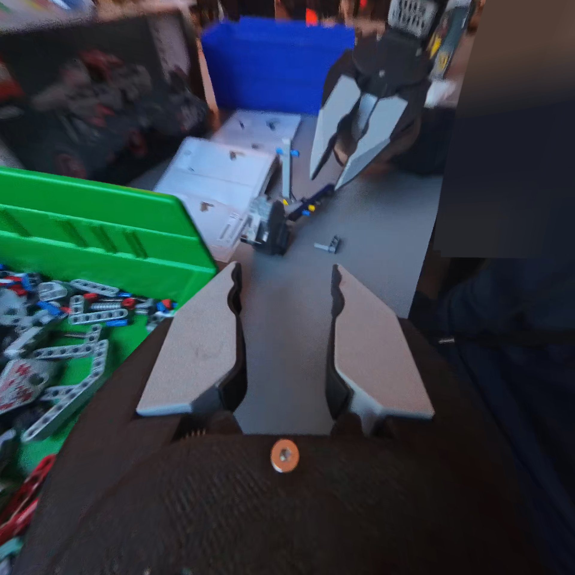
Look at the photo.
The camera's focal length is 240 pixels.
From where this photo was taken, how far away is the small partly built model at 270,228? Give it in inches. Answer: Roughly 9.0 in.
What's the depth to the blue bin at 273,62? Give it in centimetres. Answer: Roughly 41.9 cm.
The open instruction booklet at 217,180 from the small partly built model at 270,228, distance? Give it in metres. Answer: Roughly 0.131 m.
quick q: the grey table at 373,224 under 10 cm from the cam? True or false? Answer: False.
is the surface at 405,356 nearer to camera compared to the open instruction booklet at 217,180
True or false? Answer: True.
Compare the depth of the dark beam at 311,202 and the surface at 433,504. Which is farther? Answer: The dark beam at 311,202.
